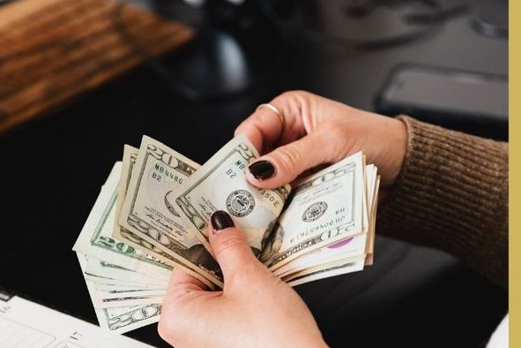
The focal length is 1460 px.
The paper money at pixel (182, 212) and the spot at (30, 87): which is further from the camera? Answer: The spot at (30, 87).
Tell me which of the spot at (490, 270) and the wooden tray is more distant from the lens. Answer: The wooden tray.
what depth is the spot at (279, 243) at
I need it in cm. Answer: Approximately 97.8 centimeters.
Estimate the camera's range to the spot at (147, 245). I need it in cm. Answer: Approximately 95.2 centimeters.
How much is the distance from the wooden tray at pixel (22, 66) to the spot at (147, 245)? I need it in cm. Answer: Approximately 52.9 centimeters.
